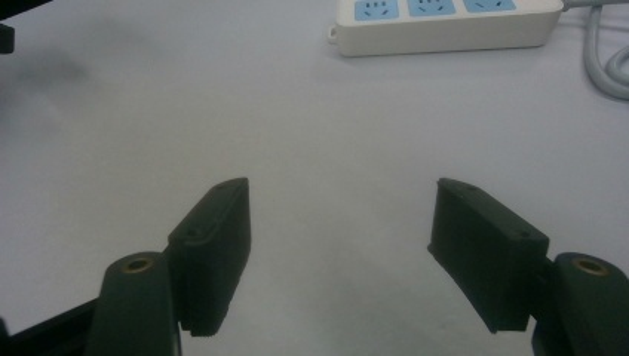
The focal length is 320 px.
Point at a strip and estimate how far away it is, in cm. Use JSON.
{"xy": [445, 22], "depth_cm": 24.1}
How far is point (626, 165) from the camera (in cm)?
18.2
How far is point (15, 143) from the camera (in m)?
0.256
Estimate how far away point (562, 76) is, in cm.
23.0
